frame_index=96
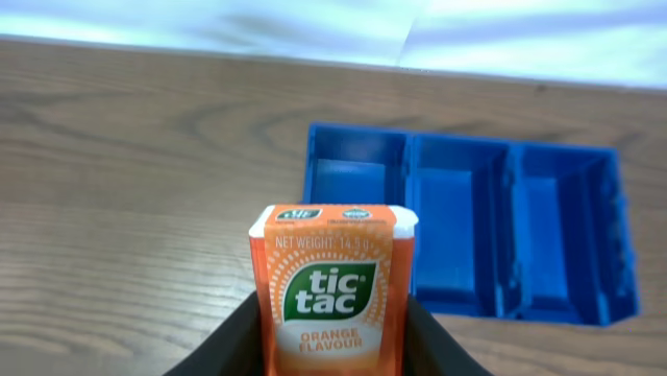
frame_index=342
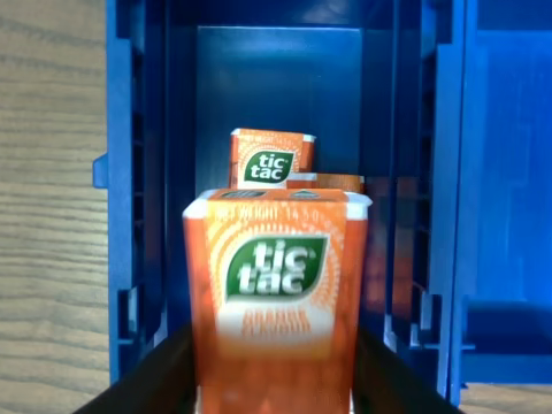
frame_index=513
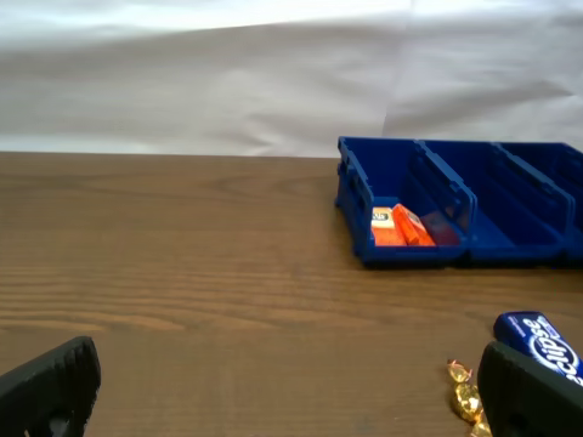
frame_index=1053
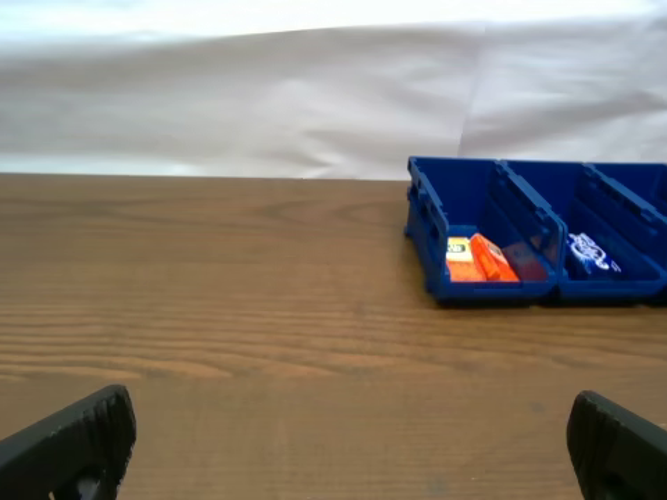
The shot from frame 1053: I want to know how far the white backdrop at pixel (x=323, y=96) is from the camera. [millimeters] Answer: 567
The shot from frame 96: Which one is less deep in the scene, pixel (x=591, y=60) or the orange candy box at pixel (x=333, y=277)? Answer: orange candy box at pixel (x=333, y=277)
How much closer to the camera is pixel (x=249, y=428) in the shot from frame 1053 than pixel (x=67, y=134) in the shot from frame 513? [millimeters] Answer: 304
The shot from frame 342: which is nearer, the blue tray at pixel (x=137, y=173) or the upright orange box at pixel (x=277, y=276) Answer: upright orange box
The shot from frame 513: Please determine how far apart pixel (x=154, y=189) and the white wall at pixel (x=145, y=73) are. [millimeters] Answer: 176
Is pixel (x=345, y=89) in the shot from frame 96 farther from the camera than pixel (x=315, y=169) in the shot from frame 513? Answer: no
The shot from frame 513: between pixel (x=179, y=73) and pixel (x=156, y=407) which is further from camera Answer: pixel (x=179, y=73)
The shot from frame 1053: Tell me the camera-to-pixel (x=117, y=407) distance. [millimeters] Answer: 95
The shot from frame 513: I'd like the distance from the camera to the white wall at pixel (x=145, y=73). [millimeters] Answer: 554
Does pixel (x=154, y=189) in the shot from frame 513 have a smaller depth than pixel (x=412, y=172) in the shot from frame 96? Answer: no
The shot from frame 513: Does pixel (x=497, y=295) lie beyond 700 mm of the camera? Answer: no
